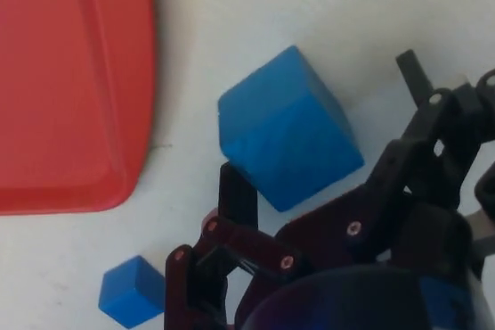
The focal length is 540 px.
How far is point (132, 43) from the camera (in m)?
0.229
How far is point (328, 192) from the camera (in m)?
0.322
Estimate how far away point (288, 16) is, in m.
0.256
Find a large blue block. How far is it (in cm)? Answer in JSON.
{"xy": [288, 127], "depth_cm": 23.8}
